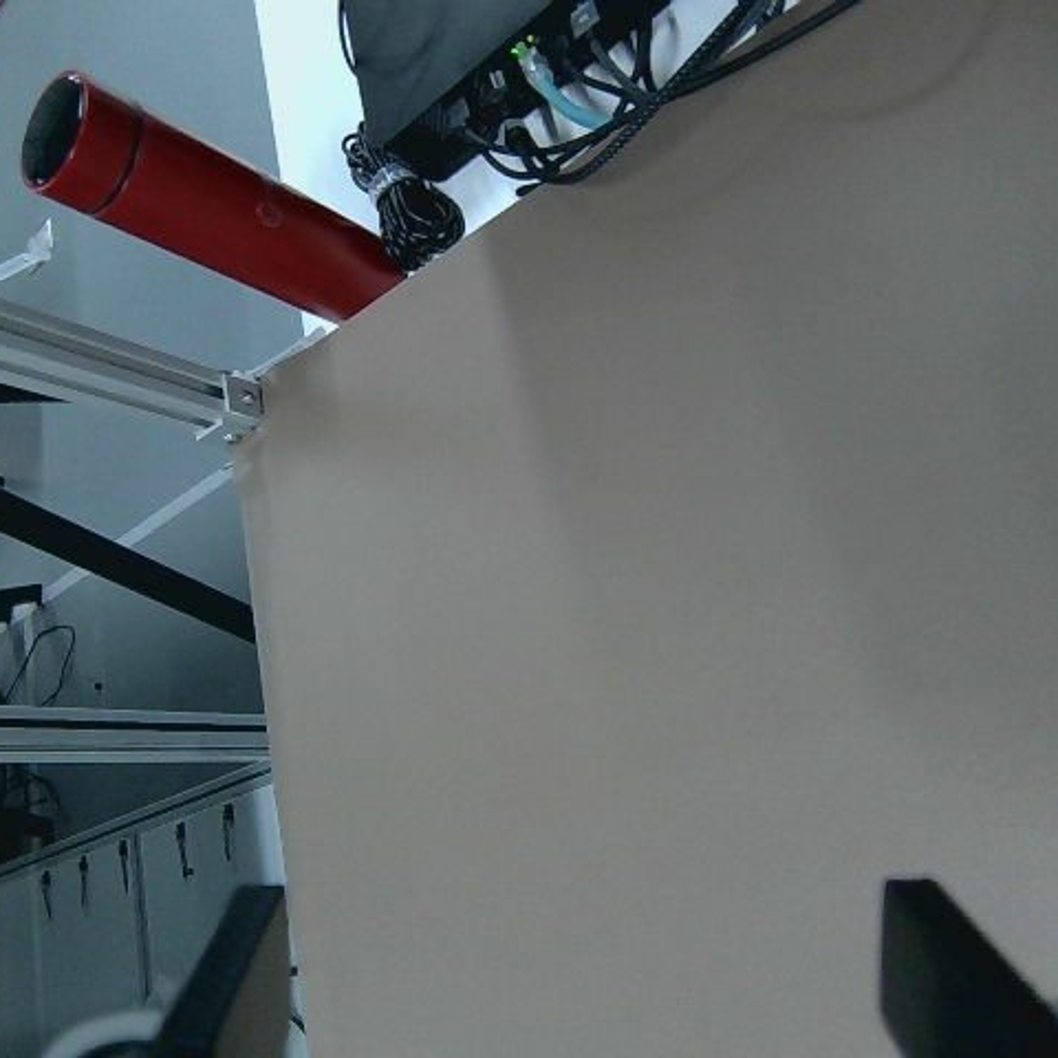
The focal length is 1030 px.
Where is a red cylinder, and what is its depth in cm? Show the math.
Pixel: (139, 197)
Edge pixels: (31, 118), (368, 301)
Size in the image = sqrt((368 - 31)^2 + (301 - 118)^2) = 383 px
Real size ≈ 20.2 cm
Distance from the camera = focal length * real size / size in the image = 1030 * 20.2 / 383 = 54.3 cm
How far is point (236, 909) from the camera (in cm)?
13.2
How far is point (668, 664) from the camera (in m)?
0.424
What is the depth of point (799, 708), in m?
0.380
